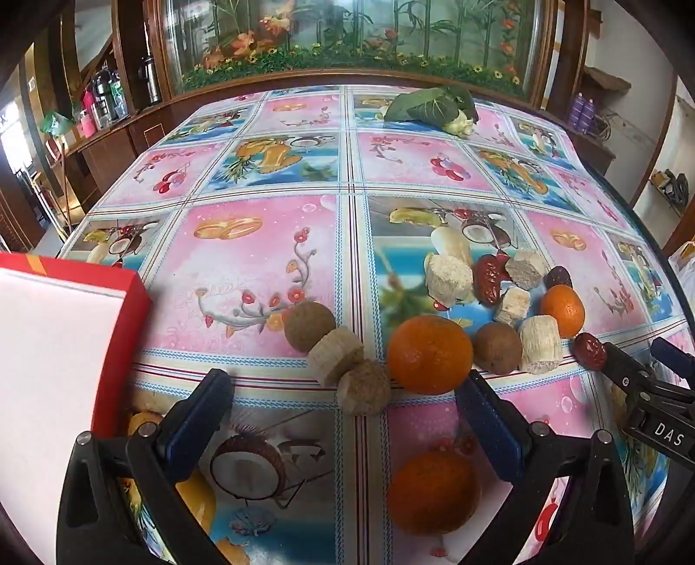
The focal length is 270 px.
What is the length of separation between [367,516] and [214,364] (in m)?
0.097

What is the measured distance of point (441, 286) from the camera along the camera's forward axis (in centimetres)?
13.0

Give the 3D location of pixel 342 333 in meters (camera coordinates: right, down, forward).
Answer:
(-0.001, 0.015, 0.105)

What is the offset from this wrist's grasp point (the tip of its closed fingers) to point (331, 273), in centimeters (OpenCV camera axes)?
(-0.7, -4.6, 1.8)

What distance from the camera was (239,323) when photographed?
129 millimetres

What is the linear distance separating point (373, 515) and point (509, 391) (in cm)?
8.5

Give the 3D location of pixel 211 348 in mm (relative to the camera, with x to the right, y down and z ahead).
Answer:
(-66, 27, 120)

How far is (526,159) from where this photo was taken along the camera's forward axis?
0.926 feet

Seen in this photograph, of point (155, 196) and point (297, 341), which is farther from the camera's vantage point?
point (155, 196)

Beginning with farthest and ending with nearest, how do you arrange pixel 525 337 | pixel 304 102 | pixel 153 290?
pixel 304 102
pixel 153 290
pixel 525 337

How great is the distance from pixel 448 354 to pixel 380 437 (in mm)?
44

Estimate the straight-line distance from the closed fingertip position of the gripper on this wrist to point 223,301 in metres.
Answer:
0.073

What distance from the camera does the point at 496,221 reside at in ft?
0.594

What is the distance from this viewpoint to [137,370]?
10.9 cm

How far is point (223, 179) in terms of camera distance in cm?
21.5

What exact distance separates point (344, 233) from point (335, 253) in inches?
0.75

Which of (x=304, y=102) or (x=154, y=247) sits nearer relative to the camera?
(x=154, y=247)

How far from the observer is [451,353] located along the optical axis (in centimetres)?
8.9

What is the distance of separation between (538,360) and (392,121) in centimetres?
34.7

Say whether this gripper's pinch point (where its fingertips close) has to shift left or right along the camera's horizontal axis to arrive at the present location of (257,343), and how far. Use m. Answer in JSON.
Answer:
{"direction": "left", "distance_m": 0.042}

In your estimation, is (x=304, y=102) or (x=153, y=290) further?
(x=304, y=102)

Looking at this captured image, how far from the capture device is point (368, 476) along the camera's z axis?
0.088 m

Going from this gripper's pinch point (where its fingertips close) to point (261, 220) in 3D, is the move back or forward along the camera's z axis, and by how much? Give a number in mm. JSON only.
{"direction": "forward", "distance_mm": 46}

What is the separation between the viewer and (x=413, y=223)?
175 mm

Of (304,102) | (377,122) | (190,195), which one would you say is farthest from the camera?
(304,102)

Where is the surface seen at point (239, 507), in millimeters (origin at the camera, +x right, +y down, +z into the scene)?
(-43, 87, 77)

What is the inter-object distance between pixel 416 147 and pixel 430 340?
0.820 ft
